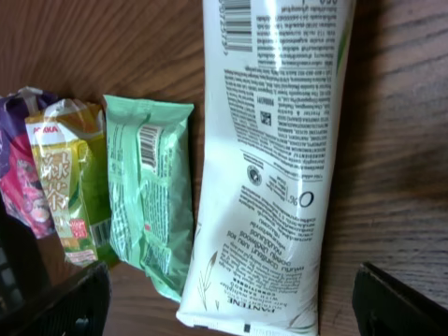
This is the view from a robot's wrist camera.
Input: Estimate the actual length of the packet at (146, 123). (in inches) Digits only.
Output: 4.6
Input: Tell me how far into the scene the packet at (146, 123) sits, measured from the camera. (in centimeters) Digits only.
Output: 18.3
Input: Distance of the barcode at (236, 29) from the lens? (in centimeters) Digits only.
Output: 8.8
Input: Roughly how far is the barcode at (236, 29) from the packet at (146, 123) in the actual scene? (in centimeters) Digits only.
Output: 11.0
